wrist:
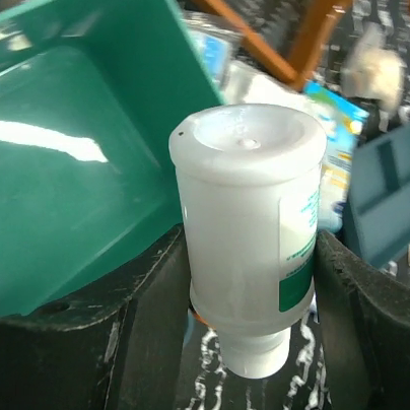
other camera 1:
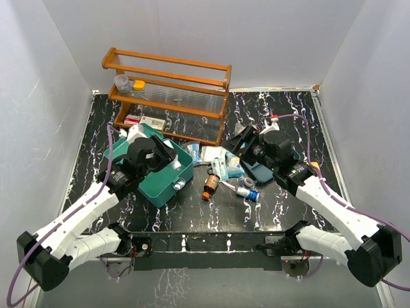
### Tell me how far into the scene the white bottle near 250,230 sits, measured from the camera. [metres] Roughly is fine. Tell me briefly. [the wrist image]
From the lens, the white bottle near 250,230 is about 0.11 m away.

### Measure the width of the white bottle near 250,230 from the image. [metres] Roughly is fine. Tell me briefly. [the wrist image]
The white bottle near 250,230 measures 0.04 m across.

